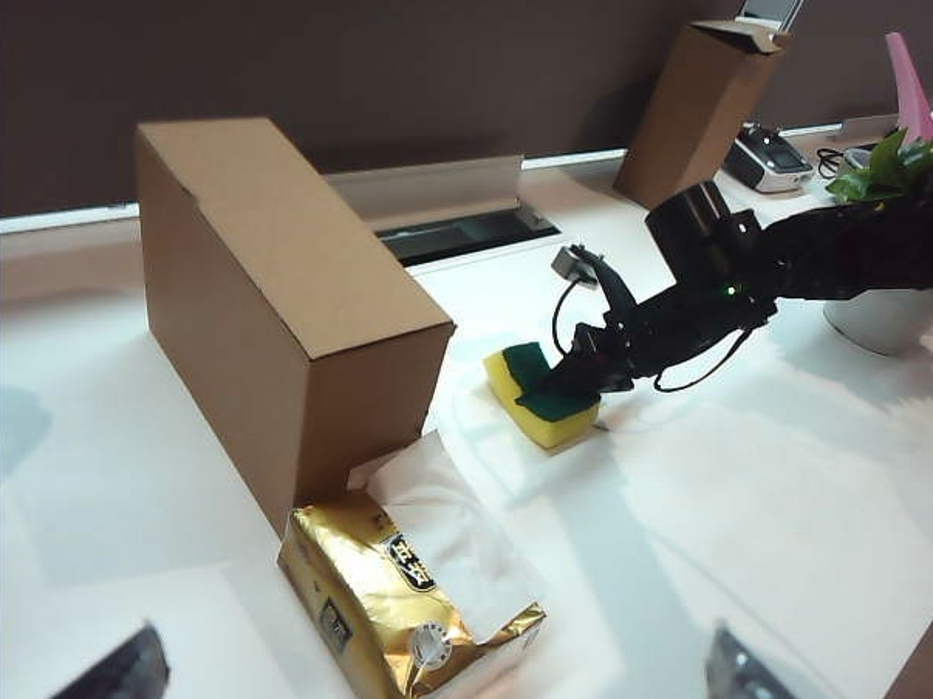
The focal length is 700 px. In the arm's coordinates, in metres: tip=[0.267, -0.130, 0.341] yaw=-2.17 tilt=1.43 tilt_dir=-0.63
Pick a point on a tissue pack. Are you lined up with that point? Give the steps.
Tissue pack: at (404, 611)
Where the gripper would land if lowered straight down: below the image
Error right in the image ≈ 0.010 m
Error up in the image ≈ 0.173 m
Image right, in the arm's axes = (cos(yaw), sin(yaw)) = (cos(-2.17), sin(-2.17)) = (-0.564, -0.826)
Image up, in the arm's axes = (-sin(yaw), cos(yaw)) = (0.826, -0.564)
Move = error right × image right + error up × image up = 0.010 × (-0.564, -0.826) + 0.173 × (0.826, -0.564) = (0.137, -0.106) m
New position = tip + move = (0.267, -0.130) + (0.137, -0.106) = (0.404, -0.236) m
Distance to move = √(0.137² + (-0.106)²) = 0.173 m
Lined up (within 0.02 m)? 0.173 ≥ 0.02, so no
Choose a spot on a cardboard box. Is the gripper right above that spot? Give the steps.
Cardboard box: at (290, 310)
Where the gripper would land if lowered straight down: below the image
Error right in the image ≈ -0.078 m
Error up in the image ≈ 0.256 m
Image right, in the arm's axes = (cos(yaw), sin(yaw)) = (cos(-2.17), sin(-2.17)) = (-0.564, -0.826)
Image up, in the arm's axes = (-sin(yaw), cos(yaw)) = (0.826, -0.564)
Move = error right × image right + error up × image up = -0.078 × (-0.564, -0.826) + 0.256 × (0.826, -0.564) = (0.255, -0.080) m
New position = tip + move = (0.267, -0.130) + (0.255, -0.080) = (0.522, -0.210) m
Distance to move = √(0.255² + (-0.080)²) = 0.267 m
Lined up (within 0.02 m)? 0.267 ≥ 0.02, so no
